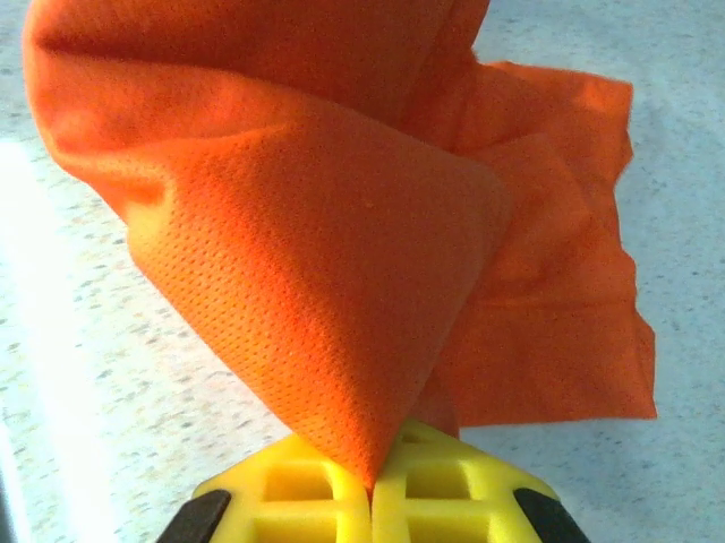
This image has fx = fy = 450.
**In terms of depth, which comes first from the camera: the surface at (570, 295) or the surface at (8, 348)?**
the surface at (8, 348)

**What's the range from the camera to the surface at (461, 472)?**
70 millimetres

**What depth does the camera see the surface at (655, 221) at?**
332 millimetres

